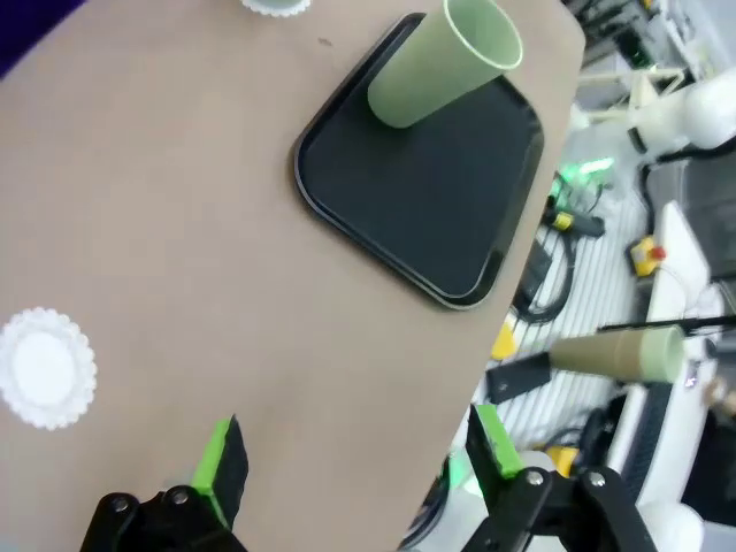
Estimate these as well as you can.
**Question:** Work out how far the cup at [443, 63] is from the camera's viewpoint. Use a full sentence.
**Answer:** The cup at [443, 63] appears at a camera distance of 31 cm.

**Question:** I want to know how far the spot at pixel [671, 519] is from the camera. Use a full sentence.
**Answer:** In this image, the depth of the spot at pixel [671, 519] is roughly 29 cm.

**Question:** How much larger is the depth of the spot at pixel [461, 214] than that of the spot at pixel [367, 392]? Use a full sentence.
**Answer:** The depth offset of the spot at pixel [461, 214] relative to the spot at pixel [367, 392] is 7 cm.

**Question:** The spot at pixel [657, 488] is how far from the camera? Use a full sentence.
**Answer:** From where the picture was taken, the spot at pixel [657, 488] is about 81 cm away.

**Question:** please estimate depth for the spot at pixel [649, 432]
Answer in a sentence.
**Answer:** The distance from the camera to the spot at pixel [649, 432] comes out to 75 cm.

